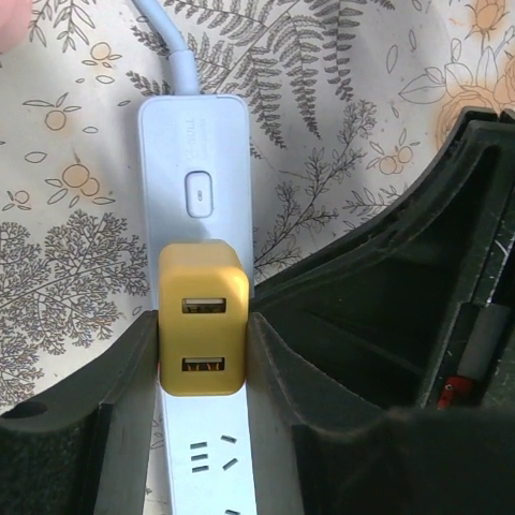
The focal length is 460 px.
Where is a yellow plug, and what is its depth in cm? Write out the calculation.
Pixel: (203, 281)
Endpoints: (158, 318), (247, 318)
Apparent size = 247 - 158 = 89 px
True size: about 2.5 cm
Distance = focal length * true size / apparent size = 460 * 2.5 / 89 = 12.9 cm
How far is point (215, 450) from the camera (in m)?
0.21
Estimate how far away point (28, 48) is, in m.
0.18
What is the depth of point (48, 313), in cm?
21.0
